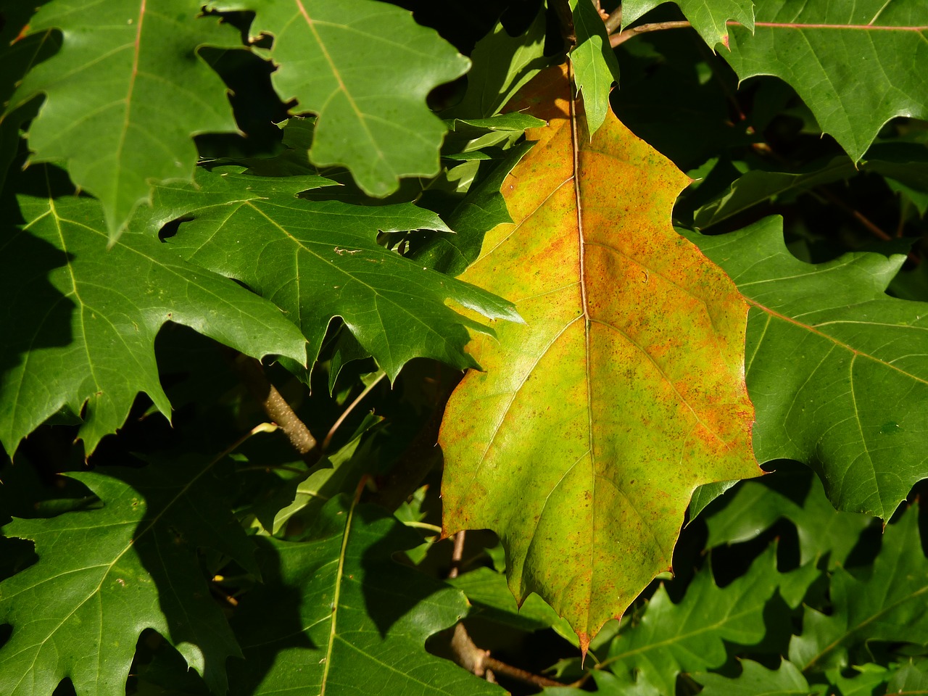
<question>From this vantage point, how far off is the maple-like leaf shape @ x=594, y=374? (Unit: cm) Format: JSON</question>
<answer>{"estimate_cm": 34.5}</answer>
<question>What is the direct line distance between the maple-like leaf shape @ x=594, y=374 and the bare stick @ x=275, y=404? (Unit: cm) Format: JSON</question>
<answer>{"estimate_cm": 10.4}</answer>
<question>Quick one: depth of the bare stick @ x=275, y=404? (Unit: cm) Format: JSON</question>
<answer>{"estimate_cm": 38.9}</answer>
